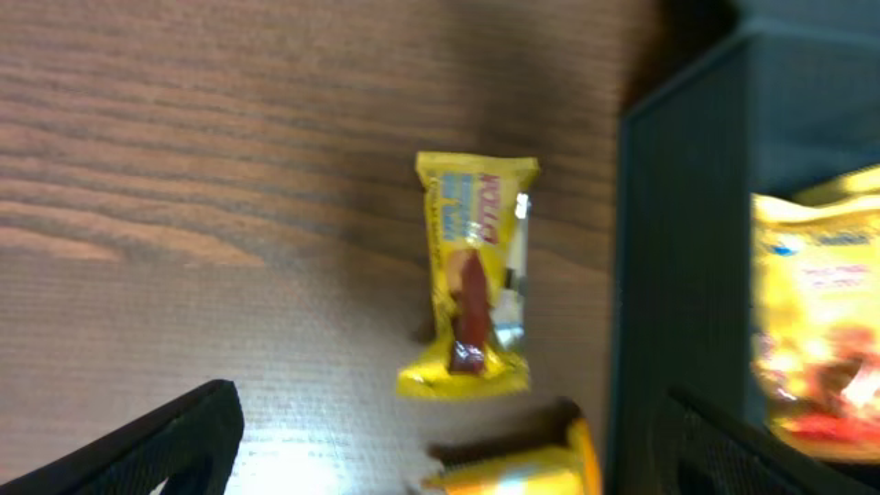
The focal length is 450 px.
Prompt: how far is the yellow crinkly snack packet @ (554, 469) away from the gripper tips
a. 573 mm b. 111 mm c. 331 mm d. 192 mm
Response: b

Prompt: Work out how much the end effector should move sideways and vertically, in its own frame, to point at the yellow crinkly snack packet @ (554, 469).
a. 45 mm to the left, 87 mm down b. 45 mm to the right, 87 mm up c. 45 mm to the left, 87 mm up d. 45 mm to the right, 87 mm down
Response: d

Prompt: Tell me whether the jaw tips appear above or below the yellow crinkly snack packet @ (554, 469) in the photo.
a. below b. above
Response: b

